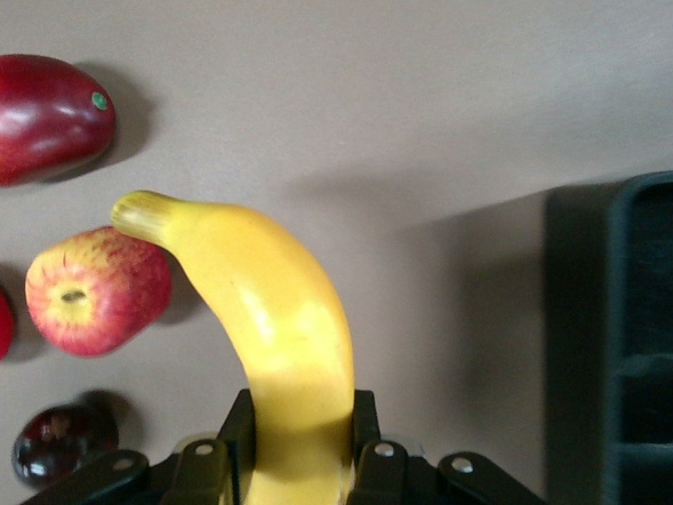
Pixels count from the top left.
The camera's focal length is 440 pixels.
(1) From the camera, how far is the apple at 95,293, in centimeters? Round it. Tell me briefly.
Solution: It's roughly 23 centimeters from the lens.
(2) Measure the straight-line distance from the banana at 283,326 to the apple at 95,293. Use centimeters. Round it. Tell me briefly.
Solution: It comes to 15 centimeters.
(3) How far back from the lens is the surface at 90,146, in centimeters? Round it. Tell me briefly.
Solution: 25 centimeters from the camera.
